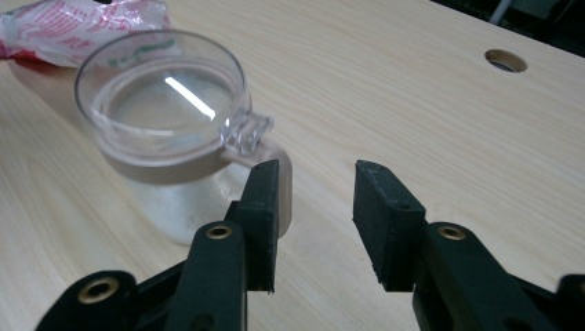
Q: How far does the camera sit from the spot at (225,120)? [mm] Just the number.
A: 129
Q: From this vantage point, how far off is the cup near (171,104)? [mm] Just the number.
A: 158
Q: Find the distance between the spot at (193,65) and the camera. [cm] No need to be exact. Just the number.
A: 16
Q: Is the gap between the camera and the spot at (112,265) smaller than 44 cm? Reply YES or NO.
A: YES
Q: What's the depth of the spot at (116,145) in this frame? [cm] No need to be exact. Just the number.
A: 13
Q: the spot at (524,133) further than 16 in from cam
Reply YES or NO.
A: NO
